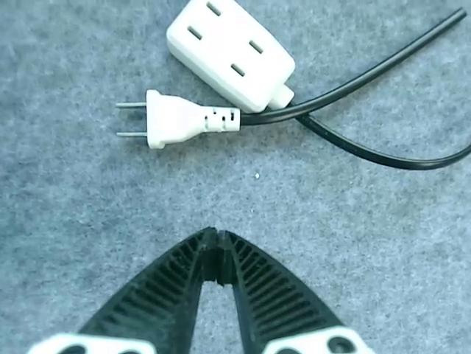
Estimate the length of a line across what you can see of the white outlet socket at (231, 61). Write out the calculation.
Real span ≈ 3.2 cm
Edge pixels: (211, 86), (261, 25)
Span in pixels = √((261 − 211)² + (86 − 25)²) = 79 px
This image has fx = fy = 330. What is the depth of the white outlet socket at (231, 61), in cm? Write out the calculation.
Depth = focal length × real span / span in pixels = 330 × 3.2 / 79 = 13.4 cm
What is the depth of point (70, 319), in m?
0.148
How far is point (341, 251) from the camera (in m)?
0.166
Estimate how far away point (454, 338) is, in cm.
17.4
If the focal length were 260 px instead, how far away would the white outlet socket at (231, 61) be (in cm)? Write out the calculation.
Depth = focal length × real span / span in pixels = 260 × 3.2 / 79 = 10.5 cm
